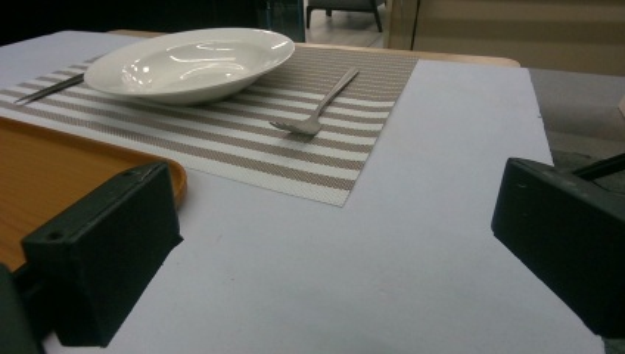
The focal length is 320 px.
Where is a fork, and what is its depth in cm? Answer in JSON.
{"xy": [317, 111], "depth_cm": 29.3}
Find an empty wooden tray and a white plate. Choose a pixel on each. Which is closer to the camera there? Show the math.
Empty wooden tray: at (44, 177), depth: about 23.0 cm
White plate: at (187, 61), depth: about 39.8 cm
Depths: 23.0 < 39.8
Answer: empty wooden tray
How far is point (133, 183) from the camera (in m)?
0.07
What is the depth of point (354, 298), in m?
0.15
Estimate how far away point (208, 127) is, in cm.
28.5
